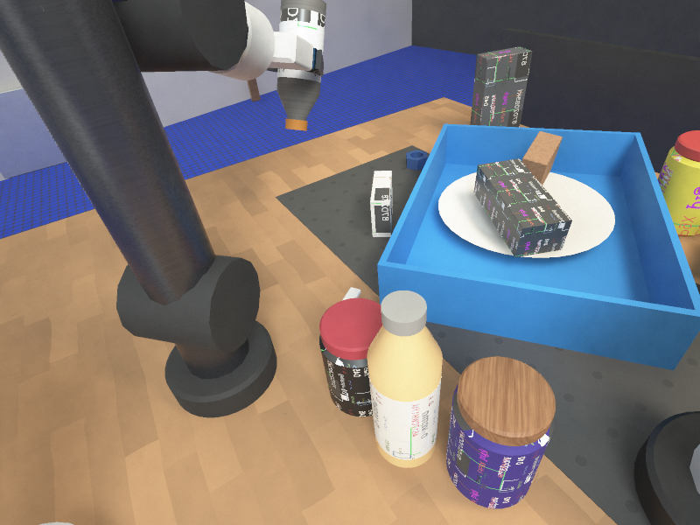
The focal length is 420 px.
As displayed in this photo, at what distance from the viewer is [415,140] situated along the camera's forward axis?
2.882ft

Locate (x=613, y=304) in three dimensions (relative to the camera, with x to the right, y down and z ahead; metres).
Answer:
(0.244, 0.039, 0.387)

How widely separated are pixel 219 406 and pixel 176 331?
0.098 metres

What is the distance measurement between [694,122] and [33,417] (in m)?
1.128

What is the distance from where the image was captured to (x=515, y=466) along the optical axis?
0.281 metres

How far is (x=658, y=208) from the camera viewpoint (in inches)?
19.58

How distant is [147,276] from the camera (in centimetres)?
32.4

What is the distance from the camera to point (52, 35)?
0.216m

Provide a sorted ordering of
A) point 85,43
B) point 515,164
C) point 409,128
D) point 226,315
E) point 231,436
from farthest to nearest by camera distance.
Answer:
point 409,128
point 515,164
point 231,436
point 226,315
point 85,43

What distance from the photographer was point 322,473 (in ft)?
1.199

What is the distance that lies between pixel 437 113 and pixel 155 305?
0.829 metres

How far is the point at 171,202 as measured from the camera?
30.0cm

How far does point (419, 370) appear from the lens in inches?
11.20

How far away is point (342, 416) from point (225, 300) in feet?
0.529

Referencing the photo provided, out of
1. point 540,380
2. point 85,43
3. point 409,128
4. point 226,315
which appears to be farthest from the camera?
point 409,128

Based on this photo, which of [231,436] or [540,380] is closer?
[540,380]

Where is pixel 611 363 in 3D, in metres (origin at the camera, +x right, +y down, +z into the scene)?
(0.264, 0.102, 0.423)

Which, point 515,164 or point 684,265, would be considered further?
point 515,164

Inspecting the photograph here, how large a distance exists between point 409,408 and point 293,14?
0.474m

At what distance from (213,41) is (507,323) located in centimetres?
37.6

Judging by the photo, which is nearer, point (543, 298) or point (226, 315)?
point (226, 315)

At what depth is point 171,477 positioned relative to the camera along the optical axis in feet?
1.231

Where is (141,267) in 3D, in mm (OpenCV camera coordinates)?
(-159, 4, 319)
